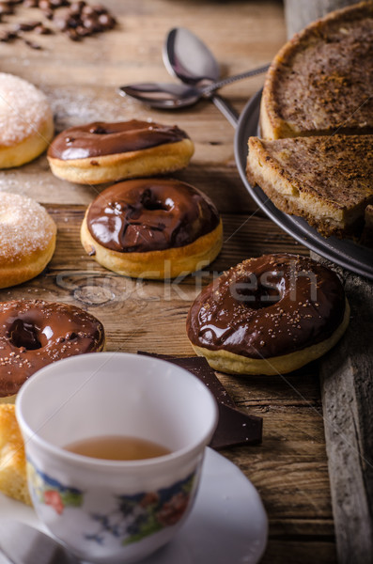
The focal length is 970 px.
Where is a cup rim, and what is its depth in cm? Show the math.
Pixel: (103, 461)
Edge pixels: (17, 414), (216, 425)
Span in the image = √((216 - 17)² + (425 - 414)²) = 199 px
Real span ≈ 8.0 cm
Distance from the camera = focal length · real span / span in the image = 970 · 8.0 / 199 = 39.0 cm
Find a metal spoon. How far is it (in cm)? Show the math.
Pixel: (179, 91)
Edge pixels: (119, 93), (266, 69)
Span in the image = √((266 - 119)² + (93 - 69)²) = 149 px
Real span ≈ 12.0 cm
Distance from the camera = focal length · real span / span in the image = 970 · 12.0 / 149 = 78.1 cm
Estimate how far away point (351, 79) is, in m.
0.69
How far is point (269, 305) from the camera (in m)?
0.56
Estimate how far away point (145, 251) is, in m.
0.60
